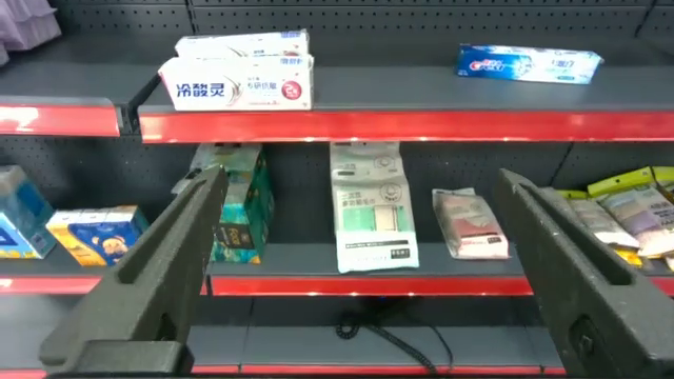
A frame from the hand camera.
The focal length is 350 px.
Prompt: Does the toothpaste box at pixel (488, 61) have a width larger than 100 millimetres? Answer in JSON.
Response: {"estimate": false}

Prompt: What's the end-to-end length of the toothpaste box at pixel (488, 61), in mm? A rough figure will do. Answer in JSON.
Response: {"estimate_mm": 196}

Prompt: The toothpaste box at pixel (488, 61) is how far from the camera, in mm? A rough figure will do. Answer in JSON.
Response: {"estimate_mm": 532}

